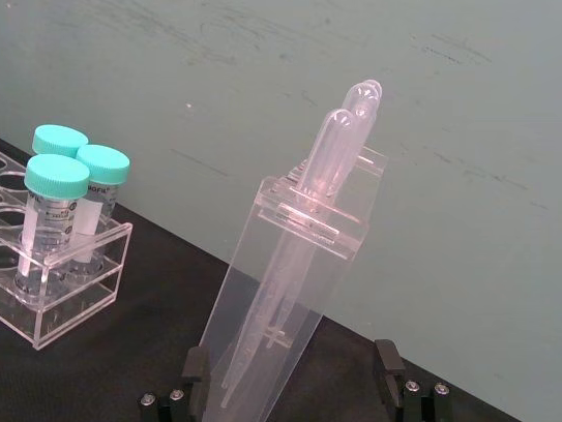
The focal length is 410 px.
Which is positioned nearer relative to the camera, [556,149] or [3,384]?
[3,384]

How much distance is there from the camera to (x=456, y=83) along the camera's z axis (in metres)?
0.545

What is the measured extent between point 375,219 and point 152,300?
0.398 metres

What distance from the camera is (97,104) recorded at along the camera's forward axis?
2.428 feet

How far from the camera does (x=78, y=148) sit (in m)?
0.271

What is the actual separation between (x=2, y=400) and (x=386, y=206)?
0.527 m

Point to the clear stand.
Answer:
[287,278]

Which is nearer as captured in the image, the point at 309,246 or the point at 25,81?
the point at 309,246

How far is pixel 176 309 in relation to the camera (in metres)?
0.346

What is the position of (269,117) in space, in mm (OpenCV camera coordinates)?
(-18, -148, 648)

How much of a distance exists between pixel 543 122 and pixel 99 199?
0.540 meters

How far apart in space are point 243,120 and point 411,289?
15.18 inches

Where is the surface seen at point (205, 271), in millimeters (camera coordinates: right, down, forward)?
(-76, 61, 406)

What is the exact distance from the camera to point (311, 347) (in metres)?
0.369

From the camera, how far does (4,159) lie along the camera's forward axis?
1.060ft

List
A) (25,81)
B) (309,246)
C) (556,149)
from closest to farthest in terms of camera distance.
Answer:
(309,246) → (556,149) → (25,81)

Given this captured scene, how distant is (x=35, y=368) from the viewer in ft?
0.834

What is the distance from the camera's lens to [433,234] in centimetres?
61.9
